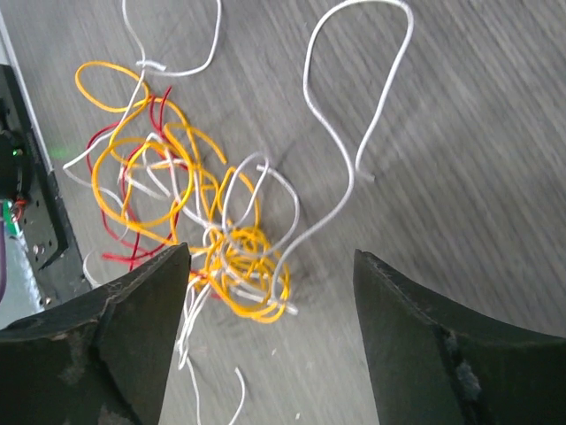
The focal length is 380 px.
Along the camera's depth axis, how much farther is the surface at (220, 212) than the surface at (317, 50)? A rough figure will do. 44 millimetres
Which sits further from the lens, the surface at (261, 280) or the surface at (541, 42)? The surface at (261, 280)
Report the point-to-point distance between the surface at (339, 349) and the surface at (50, 50). A rough figure will do. 333 millimetres
Taking depth into account, what's the distance between the surface at (261, 280) and the surface at (220, 212)? A rough figure will do. 45 millimetres
Depth to the surface at (339, 349), please. A rough figure will do. 178 millimetres
